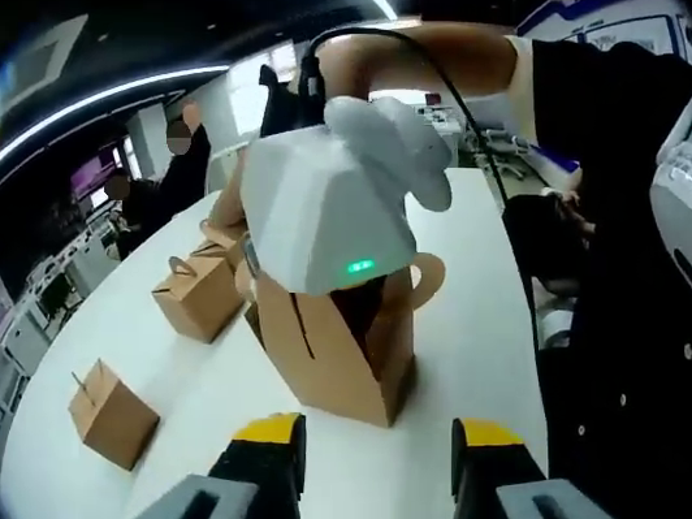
(1) Say the depth of the brown paper box at (345, 350). Use inches.
Solution: 6.6 in
(2) Give me the difference in range between the white bench at (481, 285) and the point at (337, 168), the first being farther. Use inches.
Solution: 10.3 in
(3) Compared to the point at (307, 247), how much farther from the lens is the point at (349, 433), in inches?
Solution: 4.6 in
(4) Tell me if the point at (498, 128) is beyond 80 in from the camera. (yes/no)
Solution: yes
(5) Can you tell how far the point at (267, 441) is from the camera, in inches?
Solution: 3.1 in
(6) Say the depth of the point at (372, 386). Use inches.
Solution: 7.1 in
